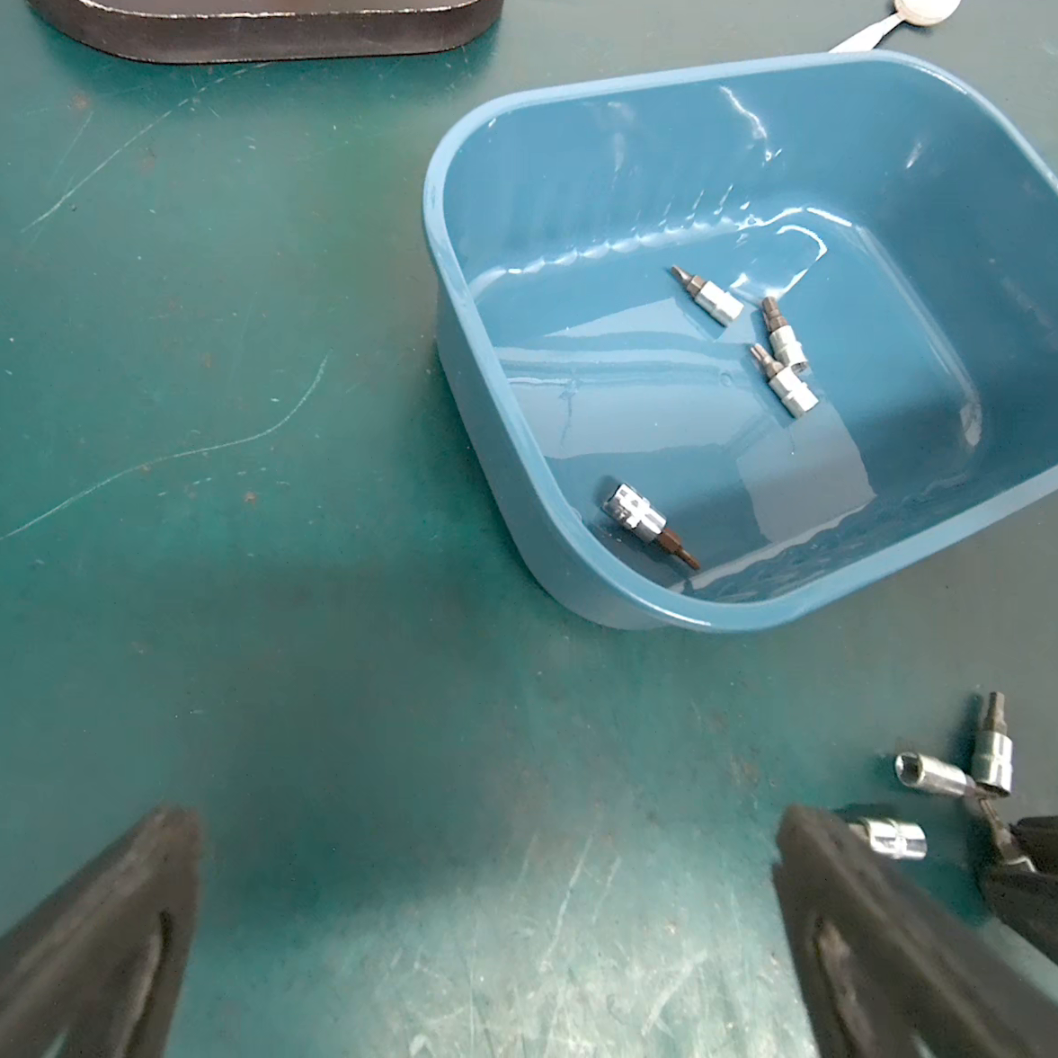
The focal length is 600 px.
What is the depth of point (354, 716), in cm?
17.5
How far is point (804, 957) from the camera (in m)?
0.082
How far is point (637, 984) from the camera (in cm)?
16.5
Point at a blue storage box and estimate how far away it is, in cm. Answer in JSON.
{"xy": [826, 179], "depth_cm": 26.8}
